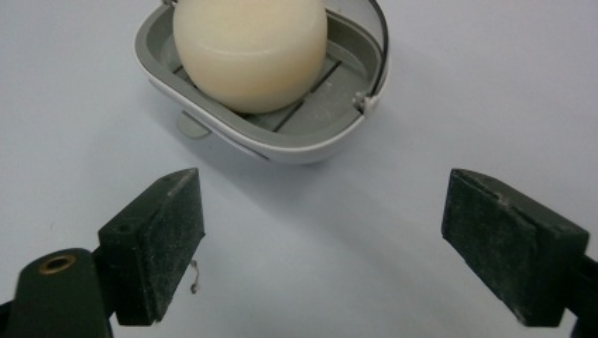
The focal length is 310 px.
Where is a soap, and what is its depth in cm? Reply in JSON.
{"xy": [250, 42], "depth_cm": 12.0}
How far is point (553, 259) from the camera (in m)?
0.06
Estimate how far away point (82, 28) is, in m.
0.24
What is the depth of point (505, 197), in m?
0.07
